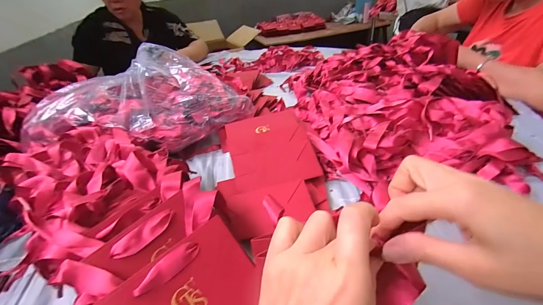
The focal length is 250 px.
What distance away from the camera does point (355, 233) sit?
0.14 metres

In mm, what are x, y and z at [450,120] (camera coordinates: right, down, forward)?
(309, -56, 439)

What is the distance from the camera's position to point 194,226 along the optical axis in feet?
0.89

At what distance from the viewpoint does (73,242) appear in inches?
9.62

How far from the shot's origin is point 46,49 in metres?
1.17

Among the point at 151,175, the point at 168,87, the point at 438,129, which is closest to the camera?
the point at 151,175

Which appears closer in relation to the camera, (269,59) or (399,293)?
(399,293)

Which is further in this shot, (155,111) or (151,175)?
(155,111)

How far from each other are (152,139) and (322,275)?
0.45 metres

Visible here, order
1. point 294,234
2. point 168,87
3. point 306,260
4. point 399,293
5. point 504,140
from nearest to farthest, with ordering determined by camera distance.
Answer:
point 306,260
point 294,234
point 399,293
point 504,140
point 168,87

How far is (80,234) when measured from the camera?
0.25 m

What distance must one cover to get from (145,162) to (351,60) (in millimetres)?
572

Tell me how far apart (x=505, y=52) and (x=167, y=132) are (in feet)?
3.03

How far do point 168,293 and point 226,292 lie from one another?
57 millimetres

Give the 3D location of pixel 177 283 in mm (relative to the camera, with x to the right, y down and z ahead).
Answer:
(-90, 125, 244)

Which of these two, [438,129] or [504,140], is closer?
[504,140]

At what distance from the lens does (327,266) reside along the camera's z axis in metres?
0.14

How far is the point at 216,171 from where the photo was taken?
497 millimetres

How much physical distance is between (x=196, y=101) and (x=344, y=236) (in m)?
0.48

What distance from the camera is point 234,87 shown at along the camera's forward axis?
0.79m

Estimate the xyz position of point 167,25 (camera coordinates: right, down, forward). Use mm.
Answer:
(-488, -601, 1197)

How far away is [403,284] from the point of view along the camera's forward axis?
8.47 inches

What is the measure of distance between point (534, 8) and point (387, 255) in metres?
0.90
